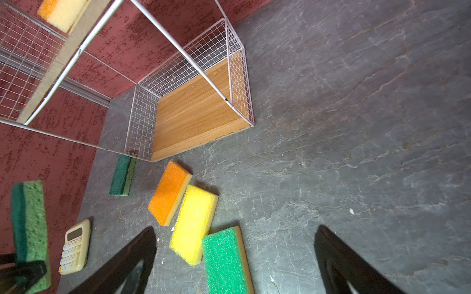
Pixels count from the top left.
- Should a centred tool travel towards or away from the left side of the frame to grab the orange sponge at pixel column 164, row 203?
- towards
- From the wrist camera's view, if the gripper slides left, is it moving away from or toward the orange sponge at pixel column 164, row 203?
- toward
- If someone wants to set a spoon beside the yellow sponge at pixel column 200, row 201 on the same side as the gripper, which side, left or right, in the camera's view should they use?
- right
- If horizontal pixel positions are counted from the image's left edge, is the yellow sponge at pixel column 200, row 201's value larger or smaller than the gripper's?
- smaller
